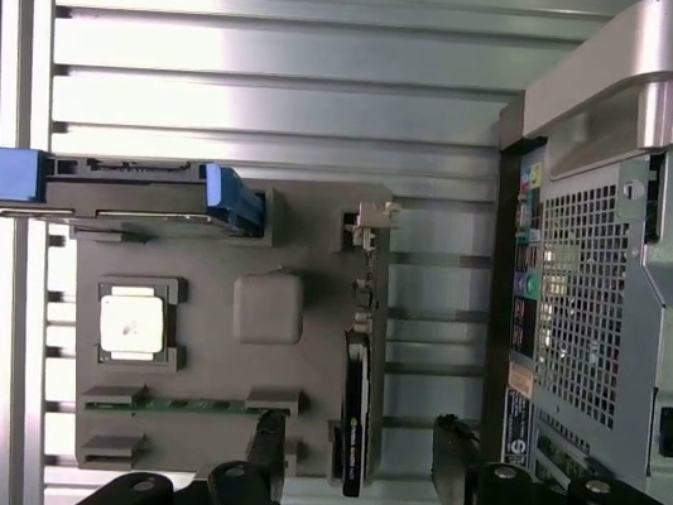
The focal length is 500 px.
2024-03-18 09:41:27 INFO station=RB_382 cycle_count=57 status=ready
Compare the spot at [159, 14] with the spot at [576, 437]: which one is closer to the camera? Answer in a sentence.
Checking the spot at [159, 14] against the spot at [576, 437], the one with less depth is the spot at [576, 437].
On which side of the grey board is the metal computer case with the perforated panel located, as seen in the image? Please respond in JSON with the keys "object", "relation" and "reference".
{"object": "metal computer case", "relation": "right of", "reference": "grey board"}
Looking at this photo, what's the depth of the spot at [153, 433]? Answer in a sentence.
Along the camera's viewing axis, the spot at [153, 433] is 346 mm out.
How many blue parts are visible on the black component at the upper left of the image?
Two
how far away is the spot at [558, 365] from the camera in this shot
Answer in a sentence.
From the lens, the spot at [558, 365] is about 269 mm away.
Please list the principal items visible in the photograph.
Grey mock motherboard, computer case, ribbed metal surface, black gripper fingers
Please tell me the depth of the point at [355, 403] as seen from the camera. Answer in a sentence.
The camera sees the point at [355, 403] at a depth of 275 mm.
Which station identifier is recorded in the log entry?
The station identifier recorded in the log entry is RB_382.
